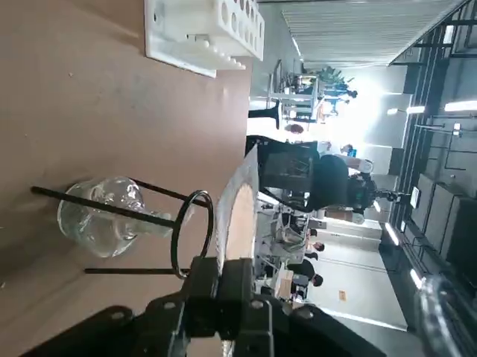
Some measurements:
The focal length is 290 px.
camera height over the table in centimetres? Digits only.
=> 22.9
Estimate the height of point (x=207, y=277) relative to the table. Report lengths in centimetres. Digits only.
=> 18.7
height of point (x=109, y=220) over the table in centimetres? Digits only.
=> 5.0
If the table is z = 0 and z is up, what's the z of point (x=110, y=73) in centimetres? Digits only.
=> 0.0
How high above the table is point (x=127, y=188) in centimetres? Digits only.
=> 4.7
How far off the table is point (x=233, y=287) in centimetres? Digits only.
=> 19.9
